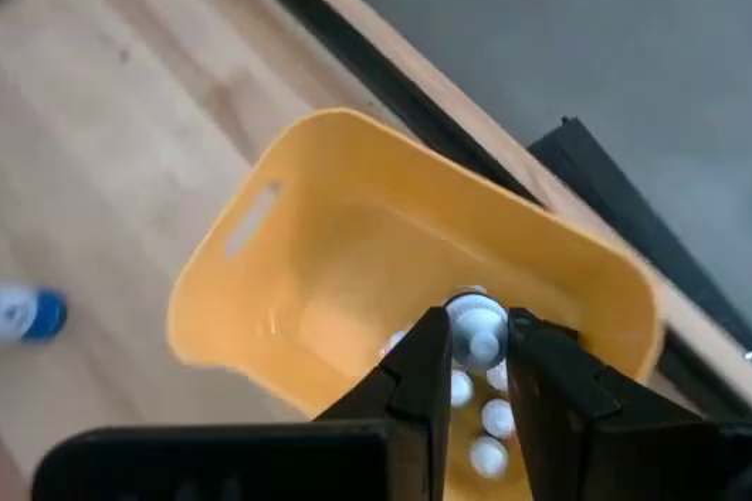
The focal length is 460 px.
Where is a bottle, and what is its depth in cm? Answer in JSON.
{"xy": [21, 314], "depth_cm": 26.7}
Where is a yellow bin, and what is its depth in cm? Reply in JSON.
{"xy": [362, 226], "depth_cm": 29.5}
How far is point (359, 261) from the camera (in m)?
0.291
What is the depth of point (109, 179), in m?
0.320
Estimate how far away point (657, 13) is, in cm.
125.9
